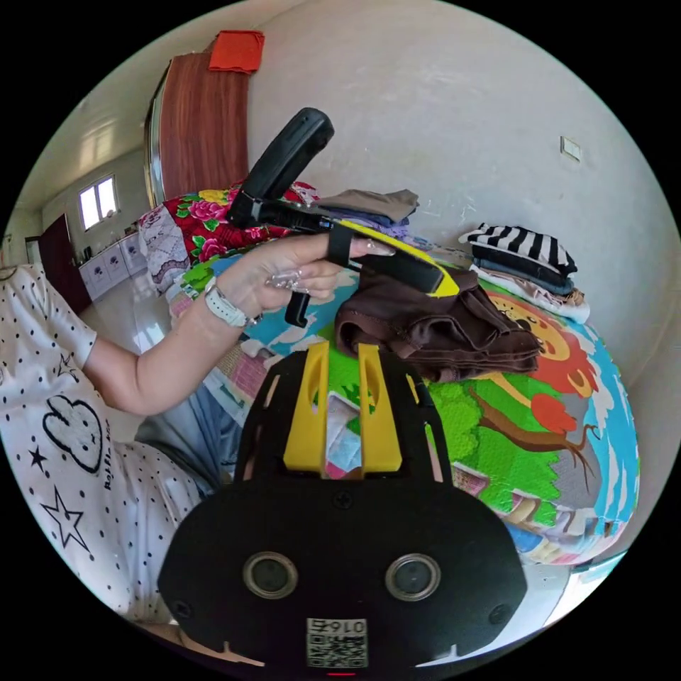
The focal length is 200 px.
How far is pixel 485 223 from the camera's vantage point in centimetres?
71.9

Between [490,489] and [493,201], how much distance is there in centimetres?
110.9

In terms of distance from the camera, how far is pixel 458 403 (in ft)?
0.764

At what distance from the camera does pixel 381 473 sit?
0.058m

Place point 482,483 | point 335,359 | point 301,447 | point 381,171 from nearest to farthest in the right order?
point 301,447
point 482,483
point 335,359
point 381,171

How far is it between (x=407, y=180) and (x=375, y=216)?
1.253ft

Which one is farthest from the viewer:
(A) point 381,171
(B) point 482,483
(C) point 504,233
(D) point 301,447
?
(A) point 381,171

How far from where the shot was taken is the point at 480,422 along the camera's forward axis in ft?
0.687

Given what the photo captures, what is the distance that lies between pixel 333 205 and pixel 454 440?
970 millimetres

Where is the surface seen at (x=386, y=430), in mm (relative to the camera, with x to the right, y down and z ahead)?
(16, 31, 69)

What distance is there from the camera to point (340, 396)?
24.7 centimetres

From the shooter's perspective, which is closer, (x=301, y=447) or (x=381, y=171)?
(x=301, y=447)

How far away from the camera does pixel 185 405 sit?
380 mm

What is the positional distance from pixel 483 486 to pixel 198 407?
589mm

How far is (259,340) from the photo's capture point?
1.117 ft

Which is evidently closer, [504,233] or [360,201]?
[504,233]

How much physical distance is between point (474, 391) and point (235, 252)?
922mm

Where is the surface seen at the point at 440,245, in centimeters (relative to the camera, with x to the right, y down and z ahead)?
(51.8, -54.7, 92.6)

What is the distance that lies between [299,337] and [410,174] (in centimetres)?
105.8

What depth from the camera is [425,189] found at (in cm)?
78.2

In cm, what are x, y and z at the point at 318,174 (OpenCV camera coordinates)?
(-16.7, -110.9, 100.9)

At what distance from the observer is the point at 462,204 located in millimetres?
732

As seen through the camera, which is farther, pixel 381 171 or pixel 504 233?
pixel 381 171
